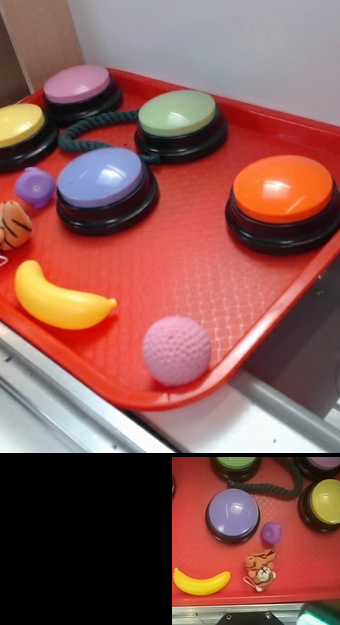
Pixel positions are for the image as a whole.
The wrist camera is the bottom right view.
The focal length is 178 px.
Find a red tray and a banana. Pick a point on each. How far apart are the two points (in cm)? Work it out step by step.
Red tray: at (178, 549), depth: about 29.9 cm
Banana: at (202, 583), depth: about 27.7 cm
Difference across the image: about 7.1 cm
Depth difference = 29.9 - 27.7 = 2.2 cm
Total distance = sqrt(difference across the image^2 + depth difference^2) = sqrt(7.1^2 + 2.2^2) = 7.4 cm
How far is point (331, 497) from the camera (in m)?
0.28
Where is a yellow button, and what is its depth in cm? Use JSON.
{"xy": [332, 501], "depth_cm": 27.5}
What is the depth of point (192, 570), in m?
0.30
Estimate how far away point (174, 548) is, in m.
0.30
